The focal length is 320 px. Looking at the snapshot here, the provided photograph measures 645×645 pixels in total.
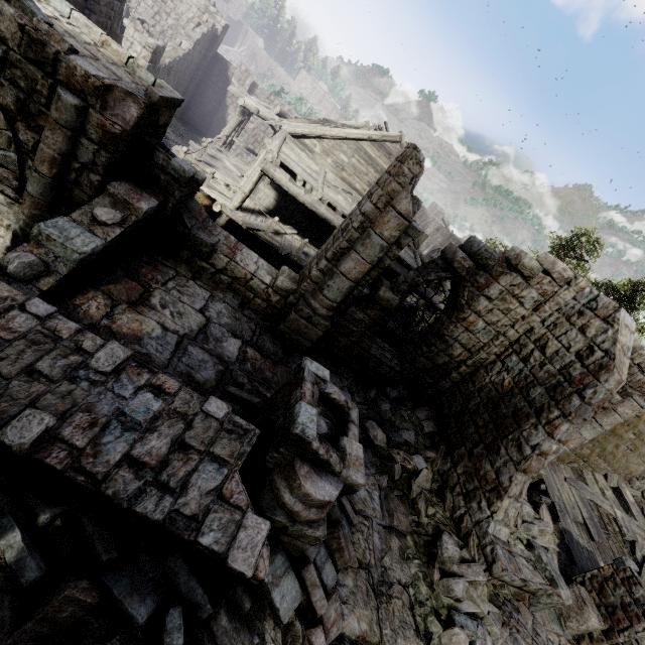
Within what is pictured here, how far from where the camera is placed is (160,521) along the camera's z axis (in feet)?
9.86

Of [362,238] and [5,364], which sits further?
[362,238]

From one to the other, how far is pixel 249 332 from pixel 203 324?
48.0 inches

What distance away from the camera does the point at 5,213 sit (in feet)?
21.3

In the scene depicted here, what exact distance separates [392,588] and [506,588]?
8.80 feet

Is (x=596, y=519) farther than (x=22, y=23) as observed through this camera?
Yes

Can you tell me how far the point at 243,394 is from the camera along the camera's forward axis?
6.02 metres

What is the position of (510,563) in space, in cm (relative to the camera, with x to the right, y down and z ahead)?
(386, 496, 662)

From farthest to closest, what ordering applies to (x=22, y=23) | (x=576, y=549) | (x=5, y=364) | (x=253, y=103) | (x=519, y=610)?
(x=253, y=103) > (x=576, y=549) > (x=519, y=610) > (x=22, y=23) > (x=5, y=364)

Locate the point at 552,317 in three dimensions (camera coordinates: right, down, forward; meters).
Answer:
(6.05, -0.12, 8.47)

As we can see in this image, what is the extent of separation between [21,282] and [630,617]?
45.9 feet

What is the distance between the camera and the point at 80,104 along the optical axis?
5406 millimetres

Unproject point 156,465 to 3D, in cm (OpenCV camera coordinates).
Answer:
(-168, 144, 326)

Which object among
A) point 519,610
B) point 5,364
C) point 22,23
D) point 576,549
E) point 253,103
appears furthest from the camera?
point 253,103

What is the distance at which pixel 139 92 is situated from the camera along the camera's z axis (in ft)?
20.0

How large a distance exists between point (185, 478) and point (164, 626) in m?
1.27

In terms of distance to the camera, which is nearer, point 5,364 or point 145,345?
point 5,364

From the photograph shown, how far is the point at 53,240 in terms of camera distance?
16.7ft

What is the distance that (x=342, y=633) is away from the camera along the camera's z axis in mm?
4570

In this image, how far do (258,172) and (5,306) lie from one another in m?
10.4

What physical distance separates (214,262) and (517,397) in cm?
832

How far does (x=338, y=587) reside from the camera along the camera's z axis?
4996mm

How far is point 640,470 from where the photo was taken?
41.0 ft
